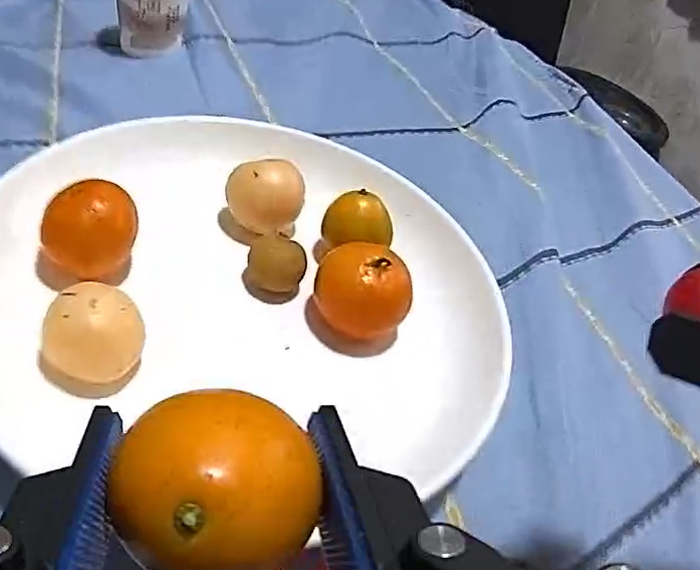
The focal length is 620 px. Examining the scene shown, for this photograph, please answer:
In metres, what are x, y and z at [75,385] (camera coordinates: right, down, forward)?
(-0.110, 0.042, 0.232)

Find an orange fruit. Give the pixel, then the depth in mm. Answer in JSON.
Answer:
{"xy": [214, 491], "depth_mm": 86}

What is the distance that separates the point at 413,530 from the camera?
0.087 metres

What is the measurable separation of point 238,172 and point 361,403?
0.432ft

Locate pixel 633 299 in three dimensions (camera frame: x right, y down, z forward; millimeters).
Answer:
(190, 10, 381)

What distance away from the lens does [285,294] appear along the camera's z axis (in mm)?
303

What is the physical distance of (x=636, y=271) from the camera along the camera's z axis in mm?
400

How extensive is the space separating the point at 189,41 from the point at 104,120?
0.500 feet

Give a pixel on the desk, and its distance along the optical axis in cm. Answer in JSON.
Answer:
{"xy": [573, 174], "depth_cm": 48.1}

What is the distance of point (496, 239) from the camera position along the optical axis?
383 millimetres

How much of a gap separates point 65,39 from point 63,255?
0.322 m

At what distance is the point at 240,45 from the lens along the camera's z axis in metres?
0.520

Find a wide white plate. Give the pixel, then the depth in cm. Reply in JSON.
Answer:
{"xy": [423, 395], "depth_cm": 27.6}

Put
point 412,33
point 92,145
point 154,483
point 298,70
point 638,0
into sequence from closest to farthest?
1. point 154,483
2. point 92,145
3. point 298,70
4. point 412,33
5. point 638,0

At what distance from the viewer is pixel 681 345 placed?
14.8cm

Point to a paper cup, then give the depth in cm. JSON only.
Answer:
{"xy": [154, 13], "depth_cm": 44.2}

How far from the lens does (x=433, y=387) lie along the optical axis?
27.9cm

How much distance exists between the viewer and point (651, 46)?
149.1cm

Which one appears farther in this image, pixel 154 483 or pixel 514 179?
pixel 514 179

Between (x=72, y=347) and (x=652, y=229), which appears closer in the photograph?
(x=72, y=347)

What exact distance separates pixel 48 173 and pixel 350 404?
191 millimetres
